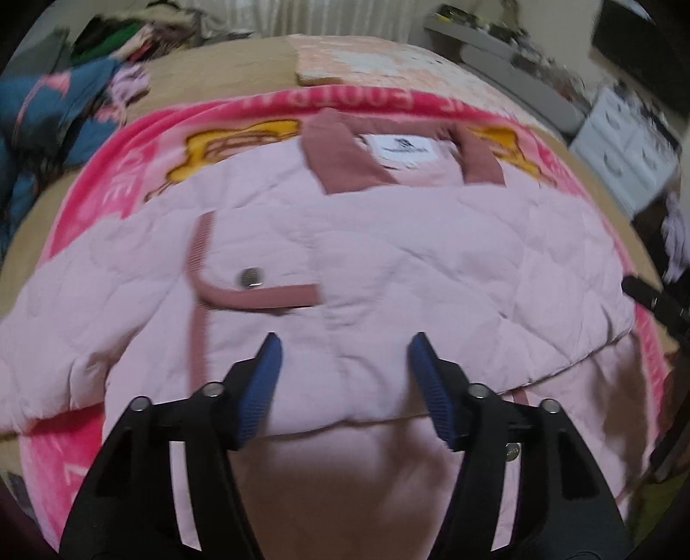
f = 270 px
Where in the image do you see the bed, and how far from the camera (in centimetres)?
(207,82), 48.2 cm
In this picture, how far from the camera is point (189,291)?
16.0 cm
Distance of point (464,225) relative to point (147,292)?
23.4 cm
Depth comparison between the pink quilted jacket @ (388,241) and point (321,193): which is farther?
point (321,193)
